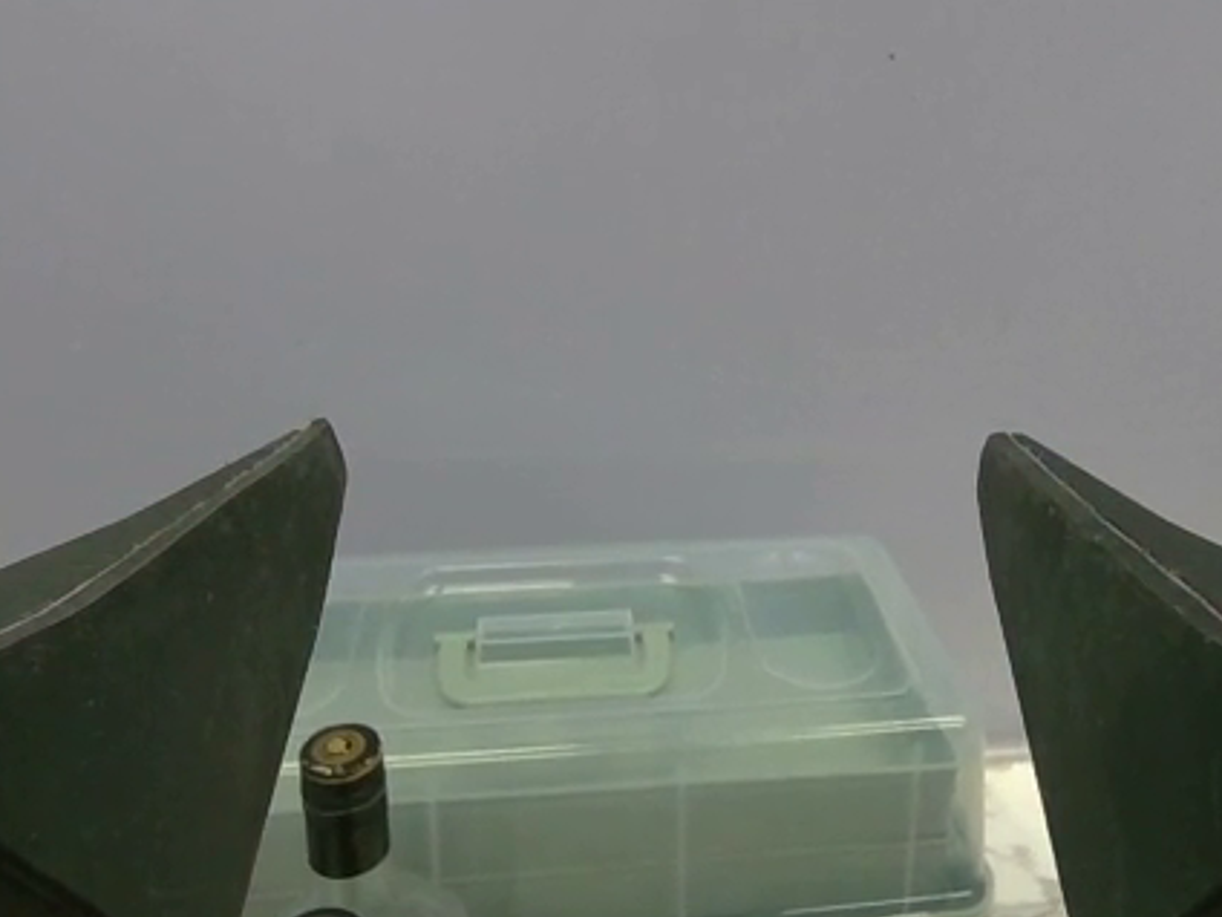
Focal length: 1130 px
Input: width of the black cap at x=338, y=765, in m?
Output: About 0.027 meters across.
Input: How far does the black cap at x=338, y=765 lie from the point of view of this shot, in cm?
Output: Estimated at 38.9 centimeters.
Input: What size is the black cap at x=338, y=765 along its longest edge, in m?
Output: That's around 0.052 meters.
